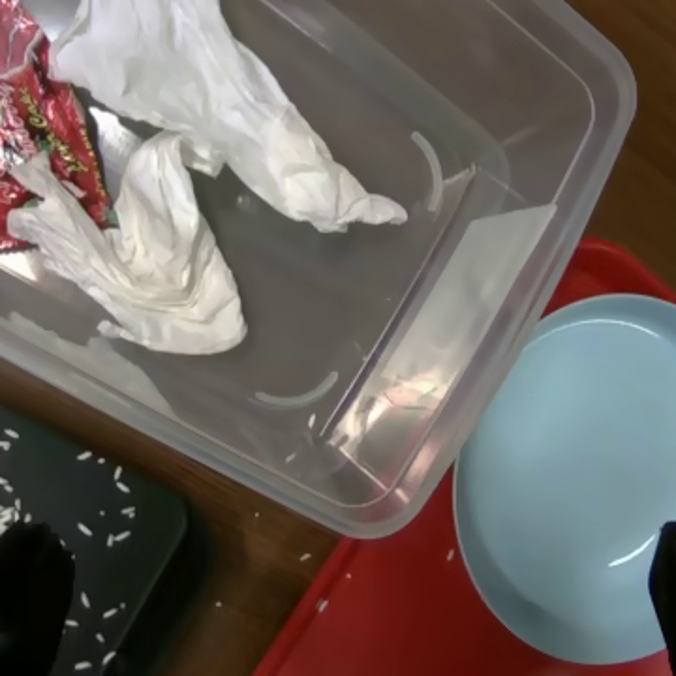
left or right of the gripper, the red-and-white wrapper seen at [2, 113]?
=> left
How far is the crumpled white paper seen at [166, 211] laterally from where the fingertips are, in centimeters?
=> 7.8 centimeters to the left
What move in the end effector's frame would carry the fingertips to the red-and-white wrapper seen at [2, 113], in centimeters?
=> 13.9 centimeters to the left, then 4.8 centimeters up, then 18.0 centimeters forward
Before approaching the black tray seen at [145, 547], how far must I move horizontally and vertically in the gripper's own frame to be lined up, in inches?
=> 3.7 inches to the left, then 4.9 inches down
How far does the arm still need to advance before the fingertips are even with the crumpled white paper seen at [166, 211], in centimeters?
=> 17.1 centimeters
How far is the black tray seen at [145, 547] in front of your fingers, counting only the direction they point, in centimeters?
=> 12.6 centimeters
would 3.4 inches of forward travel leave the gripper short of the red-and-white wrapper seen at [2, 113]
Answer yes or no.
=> yes
